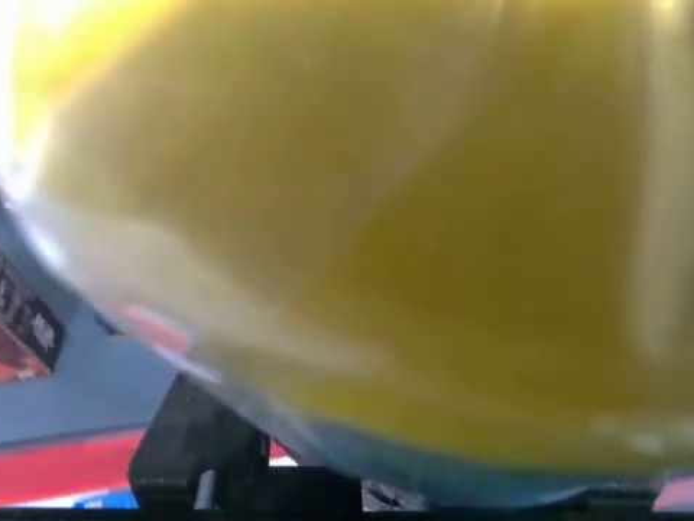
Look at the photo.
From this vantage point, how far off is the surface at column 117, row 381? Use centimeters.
33.1 centimeters
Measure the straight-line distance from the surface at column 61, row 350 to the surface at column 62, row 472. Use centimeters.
8.7 centimeters
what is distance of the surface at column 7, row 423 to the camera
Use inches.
12.2 inches
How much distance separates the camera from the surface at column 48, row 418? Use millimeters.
313 millimeters
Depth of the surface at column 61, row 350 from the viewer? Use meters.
0.349 meters
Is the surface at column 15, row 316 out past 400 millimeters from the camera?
no
